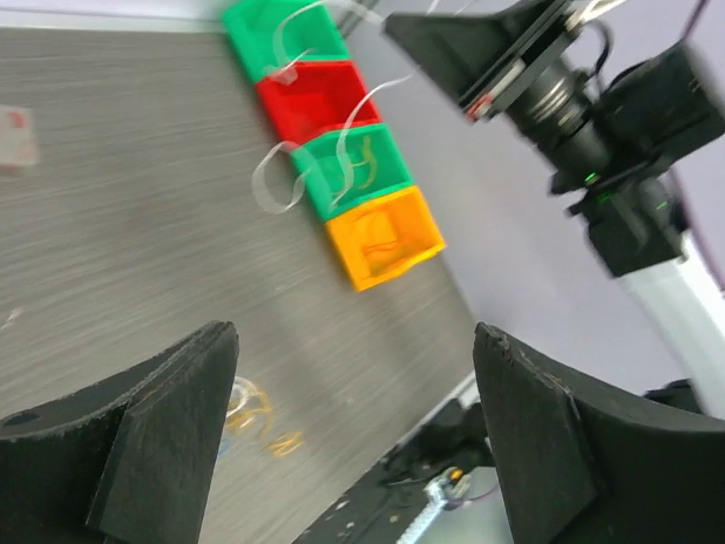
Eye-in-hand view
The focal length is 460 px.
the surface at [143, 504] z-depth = 83 mm.
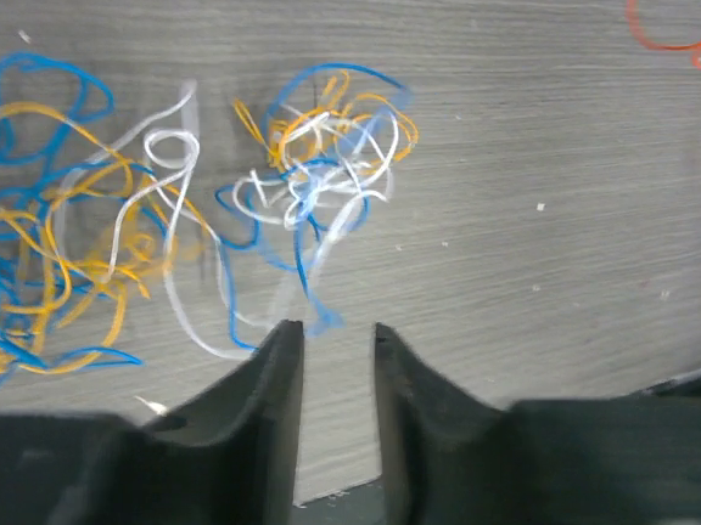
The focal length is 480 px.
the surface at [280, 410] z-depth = 89 mm.
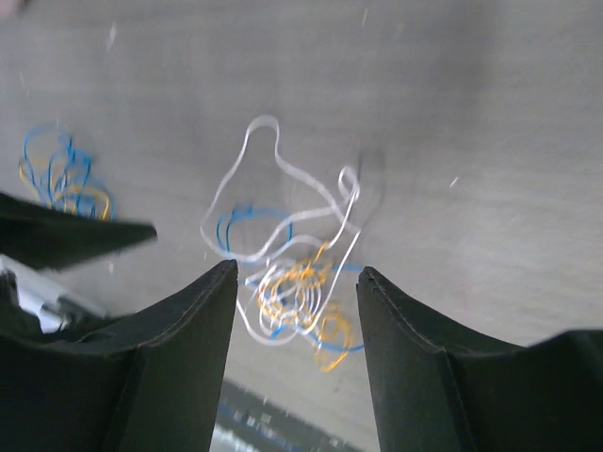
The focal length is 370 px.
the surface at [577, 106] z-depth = 177 mm.
